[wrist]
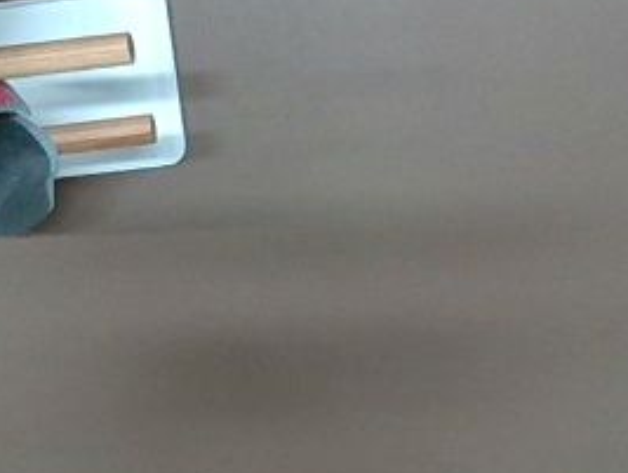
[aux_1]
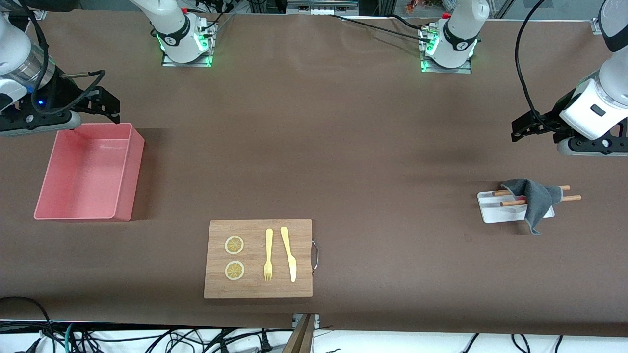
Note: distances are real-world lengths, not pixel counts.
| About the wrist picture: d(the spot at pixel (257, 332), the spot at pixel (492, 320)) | 14.5 cm |
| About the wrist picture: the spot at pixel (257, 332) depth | 56.7 cm |
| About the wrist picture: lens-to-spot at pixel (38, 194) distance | 46.0 cm |
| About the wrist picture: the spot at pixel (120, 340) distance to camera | 56.7 cm |
